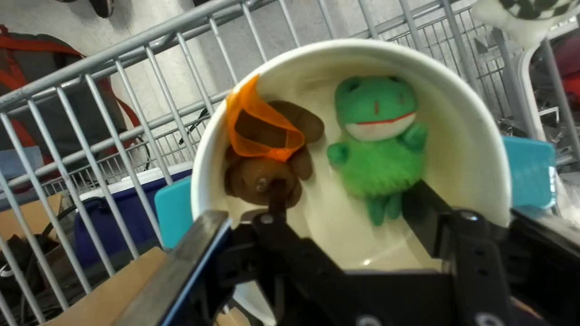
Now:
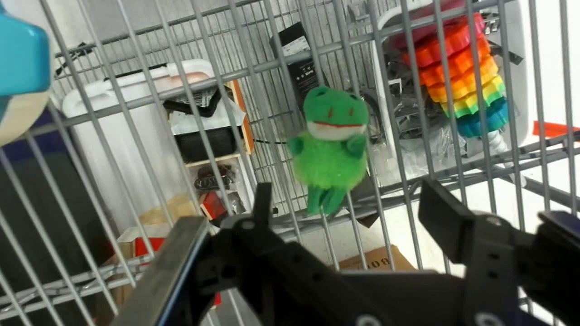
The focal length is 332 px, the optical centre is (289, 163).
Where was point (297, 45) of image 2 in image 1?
hidden
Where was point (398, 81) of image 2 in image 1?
[554, 110]
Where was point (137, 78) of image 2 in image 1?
hidden
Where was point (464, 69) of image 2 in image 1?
out of view
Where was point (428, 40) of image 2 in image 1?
out of view
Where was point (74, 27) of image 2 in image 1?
[201, 97]
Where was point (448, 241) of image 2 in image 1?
on the gripper
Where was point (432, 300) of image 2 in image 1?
on the gripper
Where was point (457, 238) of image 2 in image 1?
on the gripper
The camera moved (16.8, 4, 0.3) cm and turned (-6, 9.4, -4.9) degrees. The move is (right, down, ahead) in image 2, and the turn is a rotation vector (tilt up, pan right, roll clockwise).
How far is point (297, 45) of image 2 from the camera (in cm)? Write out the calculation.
Same point in image 1: hidden, so can't triangulate
Depth ≈ 63.7 cm
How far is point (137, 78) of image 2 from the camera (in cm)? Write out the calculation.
Same point in image 1: hidden, so can't triangulate
Depth ≈ 58.3 cm
